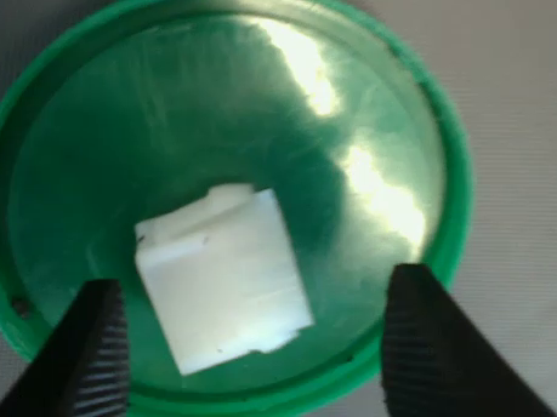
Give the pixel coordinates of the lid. <158, 114>
